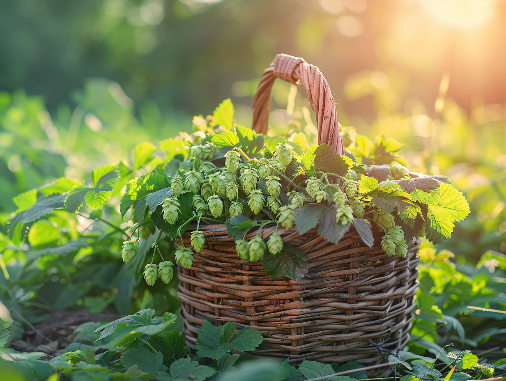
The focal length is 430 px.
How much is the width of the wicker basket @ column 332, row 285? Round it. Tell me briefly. The wicker basket @ column 332, row 285: about 34 centimetres.
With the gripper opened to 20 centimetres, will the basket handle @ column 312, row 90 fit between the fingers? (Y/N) Y
